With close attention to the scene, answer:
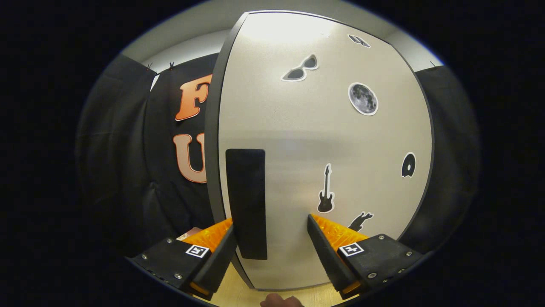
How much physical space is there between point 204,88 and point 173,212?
34.65 inches

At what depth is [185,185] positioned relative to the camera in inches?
25.45

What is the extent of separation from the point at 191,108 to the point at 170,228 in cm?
88.1

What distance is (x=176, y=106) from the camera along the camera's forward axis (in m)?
0.611

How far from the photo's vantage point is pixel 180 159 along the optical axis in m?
0.630

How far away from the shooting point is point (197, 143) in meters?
0.618

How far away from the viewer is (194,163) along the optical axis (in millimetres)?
628

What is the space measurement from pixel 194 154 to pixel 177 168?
164 millimetres

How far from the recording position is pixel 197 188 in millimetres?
649

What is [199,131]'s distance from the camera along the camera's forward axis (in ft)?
2.013

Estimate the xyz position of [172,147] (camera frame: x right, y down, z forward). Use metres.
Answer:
(-0.586, -0.076, 0.625)

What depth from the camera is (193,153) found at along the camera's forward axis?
24.55 inches

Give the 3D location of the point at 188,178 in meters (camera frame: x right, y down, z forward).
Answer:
(-0.472, 0.119, 0.639)

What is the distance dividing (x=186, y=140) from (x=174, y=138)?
0.095m
